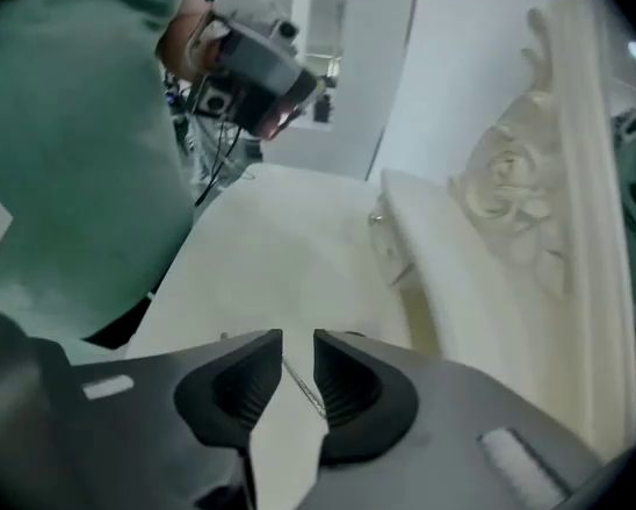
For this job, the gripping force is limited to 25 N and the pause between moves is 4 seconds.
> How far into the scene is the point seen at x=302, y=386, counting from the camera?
~15.3 centimetres
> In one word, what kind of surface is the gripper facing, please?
Tabletop
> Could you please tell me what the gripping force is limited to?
The gripping force is limited to 25 N.
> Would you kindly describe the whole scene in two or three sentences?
The view looks past a grey gripper with black fingertips onto a pale piece of furniture, with a carved floral decoration along its right side. A person in a green top stands on the left, and a grey and black device is held near the top of the view. White panels and some cables can be seen in the background.
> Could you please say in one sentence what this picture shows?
A gripper's dark jaws point at a cream-white tabletop with ornate carved trim, while a person in green stands to the left by a handheld device.
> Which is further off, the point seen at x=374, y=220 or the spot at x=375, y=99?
The spot at x=375, y=99
